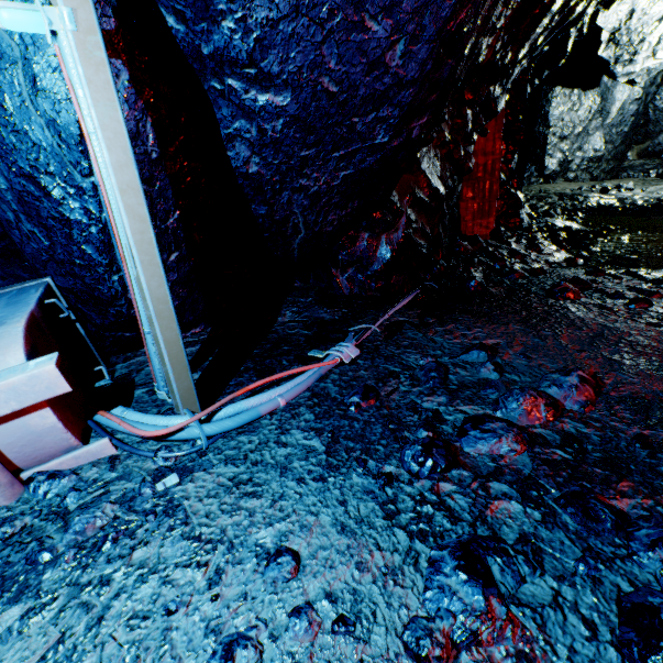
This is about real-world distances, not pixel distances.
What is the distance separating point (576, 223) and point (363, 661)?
27.5 ft

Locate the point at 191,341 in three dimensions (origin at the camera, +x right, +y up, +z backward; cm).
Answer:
(-131, -9, -333)

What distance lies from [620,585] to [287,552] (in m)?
1.15

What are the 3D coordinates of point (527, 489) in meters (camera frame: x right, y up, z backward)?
(0.86, -0.69, -1.53)

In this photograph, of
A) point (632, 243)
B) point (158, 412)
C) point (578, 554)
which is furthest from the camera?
point (632, 243)

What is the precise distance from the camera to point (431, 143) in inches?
147

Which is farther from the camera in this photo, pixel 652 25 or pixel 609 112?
pixel 609 112

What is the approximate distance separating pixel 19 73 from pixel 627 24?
991cm

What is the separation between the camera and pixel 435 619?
1094 millimetres

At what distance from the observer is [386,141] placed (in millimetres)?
2460

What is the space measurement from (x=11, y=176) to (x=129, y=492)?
187 cm

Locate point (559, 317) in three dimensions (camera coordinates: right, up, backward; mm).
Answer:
(2017, 128, -3072)

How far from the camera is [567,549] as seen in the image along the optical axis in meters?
1.29

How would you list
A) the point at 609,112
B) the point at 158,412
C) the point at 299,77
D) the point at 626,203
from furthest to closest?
the point at 609,112
the point at 626,203
the point at 158,412
the point at 299,77

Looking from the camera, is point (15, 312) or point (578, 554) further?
point (15, 312)

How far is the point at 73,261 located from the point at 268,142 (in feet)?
4.98

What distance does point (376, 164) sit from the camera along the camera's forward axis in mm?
2653

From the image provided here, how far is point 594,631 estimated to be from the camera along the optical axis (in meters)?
1.06

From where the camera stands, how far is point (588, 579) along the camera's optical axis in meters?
1.19

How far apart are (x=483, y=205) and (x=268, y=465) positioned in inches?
204

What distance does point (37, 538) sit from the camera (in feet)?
5.17

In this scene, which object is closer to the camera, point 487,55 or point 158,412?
point 158,412

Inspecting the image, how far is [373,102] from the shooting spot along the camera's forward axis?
2.20 metres
